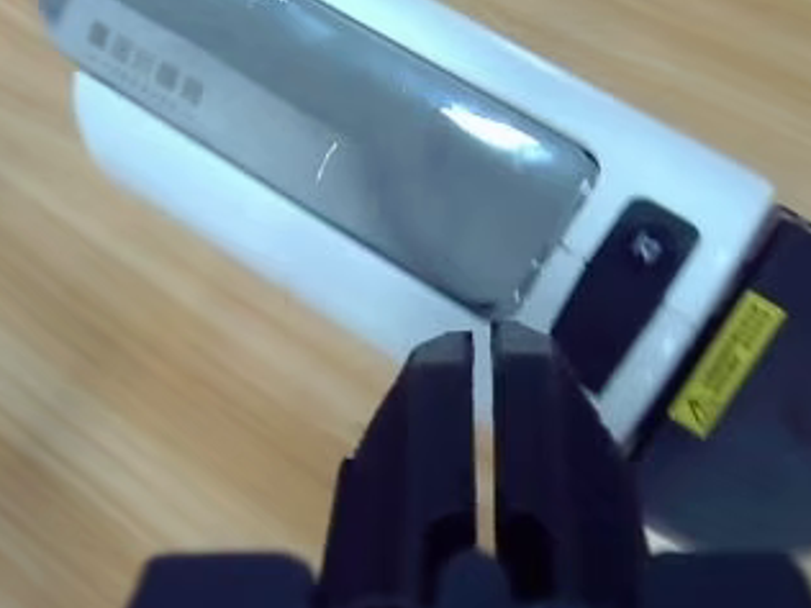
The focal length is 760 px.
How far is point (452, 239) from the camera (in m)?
0.196
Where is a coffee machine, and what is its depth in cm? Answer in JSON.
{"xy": [347, 160], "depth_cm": 20.1}
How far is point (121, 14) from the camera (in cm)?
20.9
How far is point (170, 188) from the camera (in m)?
0.227
